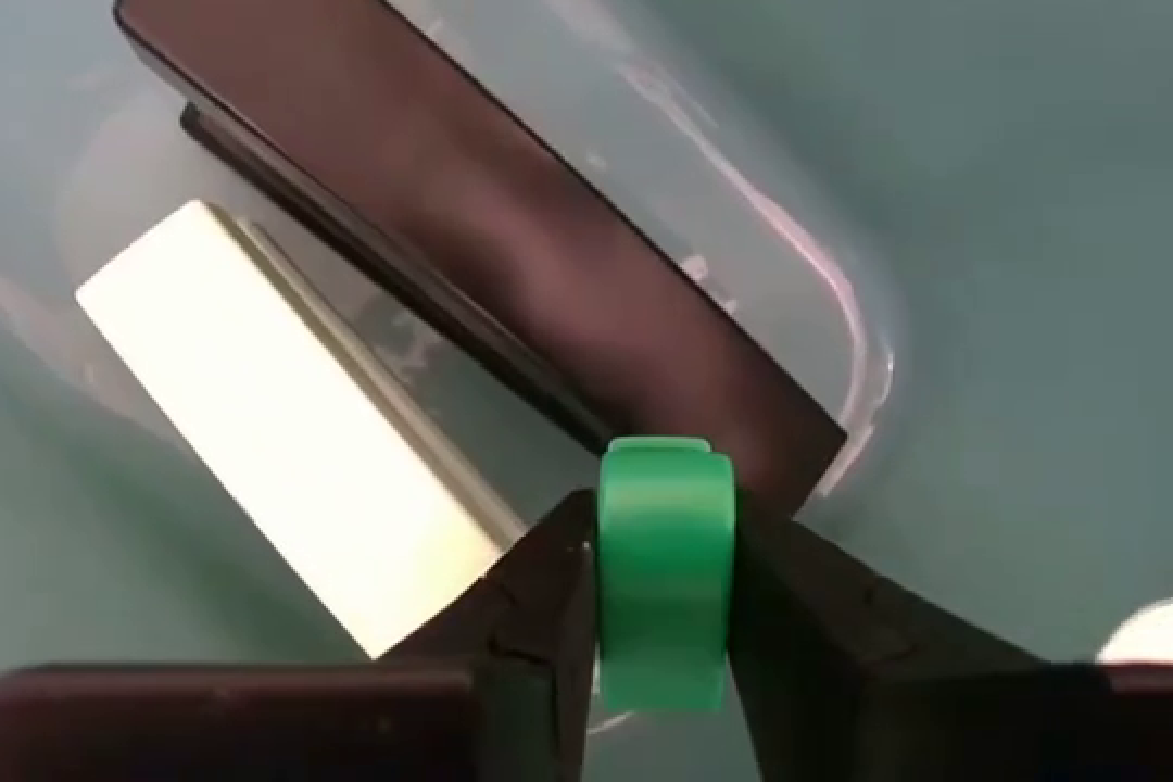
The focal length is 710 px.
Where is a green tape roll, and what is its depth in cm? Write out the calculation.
Pixel: (665, 496)
Edge pixels: (666, 437), (666, 709)
Size in pixels = 709 − 437 = 272 px
Actual size ≈ 3.6 cm
Depth = focal length × actual size ÷ size in pixels = 710 × 3.6 ÷ 272 = 9.4 cm
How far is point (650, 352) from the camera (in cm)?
12.9
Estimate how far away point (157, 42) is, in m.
0.105
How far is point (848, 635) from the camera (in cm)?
6.2
